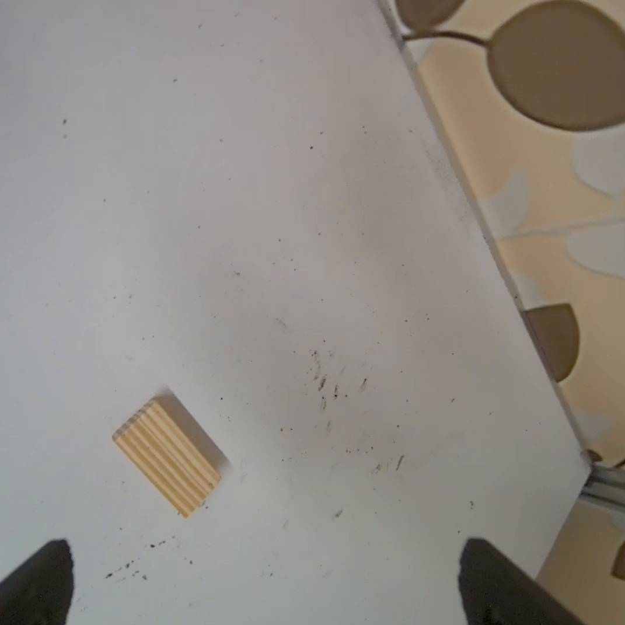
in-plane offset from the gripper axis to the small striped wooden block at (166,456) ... left 5.5 cm, then down 6.8 cm
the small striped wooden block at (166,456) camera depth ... 22.7 cm
